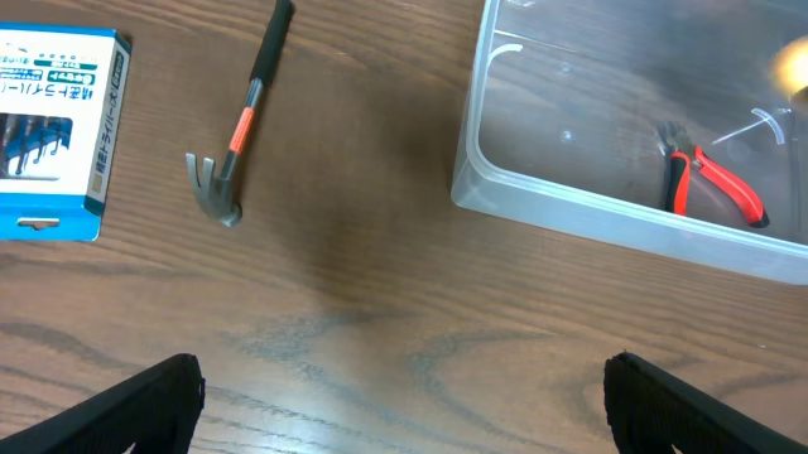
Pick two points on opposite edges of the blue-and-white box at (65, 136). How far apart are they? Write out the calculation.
Physical size ≈ 15.0 cm
Edges: (65, 27), (65, 240)
Size in the image = 240 - 27 = 213 px
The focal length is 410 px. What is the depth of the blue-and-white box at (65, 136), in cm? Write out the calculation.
Depth = focal length * physical size / size in the image = 410 * 15.0 / 213 = 28.9 cm
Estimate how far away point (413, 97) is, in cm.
32.7
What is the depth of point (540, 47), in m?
0.351
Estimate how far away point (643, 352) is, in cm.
30.1
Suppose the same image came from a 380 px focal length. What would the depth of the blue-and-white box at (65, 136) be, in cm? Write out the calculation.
Depth = focal length * physical size / size in the image = 380 * 15.0 / 213 = 26.8 cm
